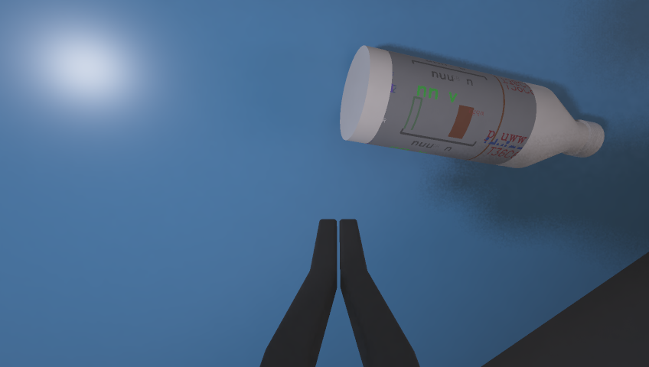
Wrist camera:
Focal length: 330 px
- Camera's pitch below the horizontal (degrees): 67
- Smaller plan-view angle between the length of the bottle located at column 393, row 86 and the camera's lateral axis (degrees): 11
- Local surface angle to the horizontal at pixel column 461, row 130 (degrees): 13
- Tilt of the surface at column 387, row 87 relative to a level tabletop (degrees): 18
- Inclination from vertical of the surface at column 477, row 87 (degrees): 49
